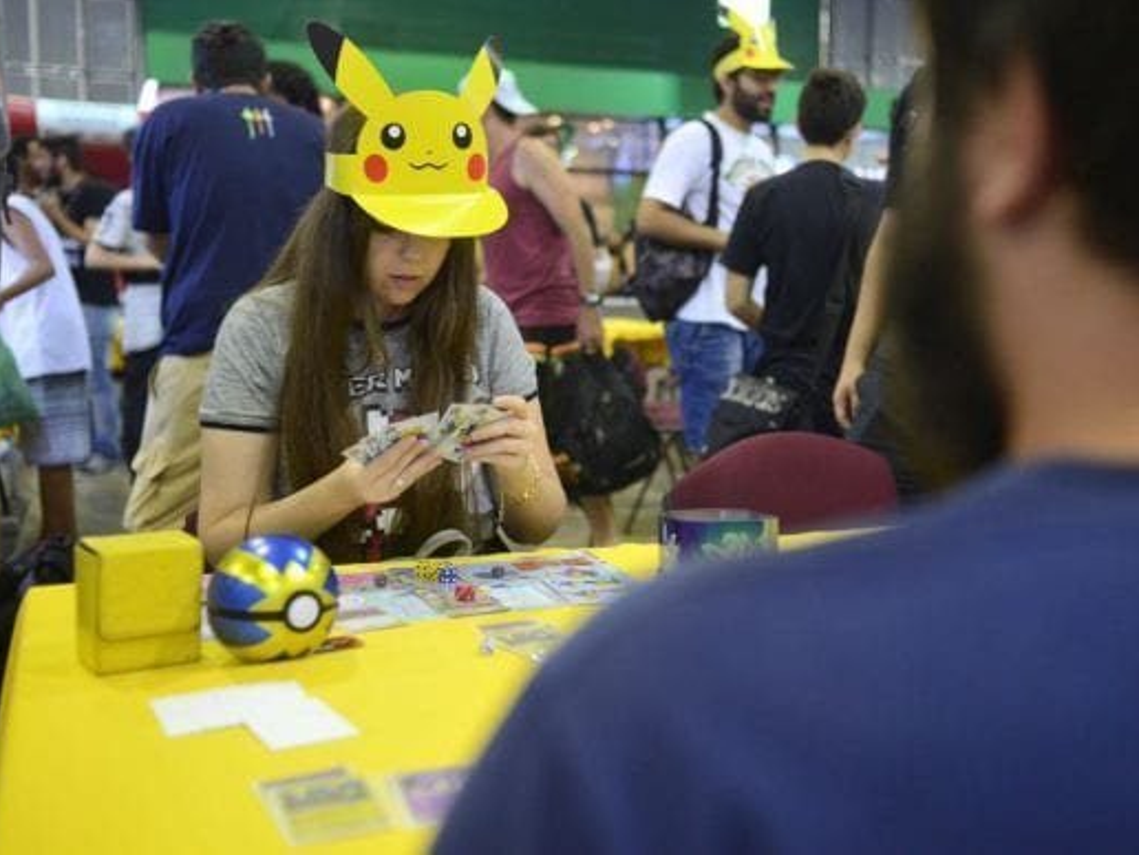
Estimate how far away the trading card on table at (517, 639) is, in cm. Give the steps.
Edges: (479, 630), (565, 638)
Actual size ~ 9.9 cm
Size in the image = sqrt((565 - 479)**2 + (638 - 630)**2) = 86 px
Focal length ~ 1320 px
Depth = focal length * actual size / size in the image = 1320 * 9.9 / 86 = 152.0 cm
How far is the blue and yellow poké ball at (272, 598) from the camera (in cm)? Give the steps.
Edges: (206, 596), (339, 596)
Actual size ~ 14.2 cm
Size in the image = 339 - 206 = 133 px
Depth = focal length * actual size / size in the image = 1320 * 14.2 / 133 = 140.9 cm
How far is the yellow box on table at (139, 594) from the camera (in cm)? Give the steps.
Edges: (139, 532), (139, 670)
Actual size ~ 14.6 cm
Size in the image = 670 - 532 = 138 px
Depth = focal length * actual size / size in the image = 1320 * 14.6 / 138 = 139.7 cm
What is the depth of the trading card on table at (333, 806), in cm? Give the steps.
Edges: (270, 815), (378, 795)
Actual size ~ 8.7 cm
Size in the image = sqrt((378 - 270)**2 + (815 - 795)**2) = 110 px
Depth = focal length * actual size / size in the image = 1320 * 8.7 / 110 = 104.4 cm
